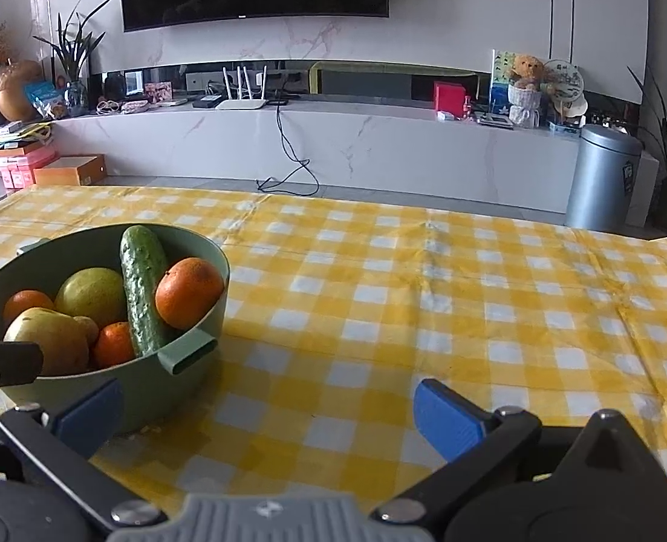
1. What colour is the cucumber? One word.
Green
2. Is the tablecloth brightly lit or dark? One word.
Bright
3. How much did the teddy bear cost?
I can't tell the teddy bear's price from the photo.
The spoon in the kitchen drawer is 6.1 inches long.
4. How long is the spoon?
The spoon is 6.1 inches long.
5. Is it the case that the spot at column 613, row 453 is closer to the camera than the bowl located at column 181, row 393? Return a boolean.
True
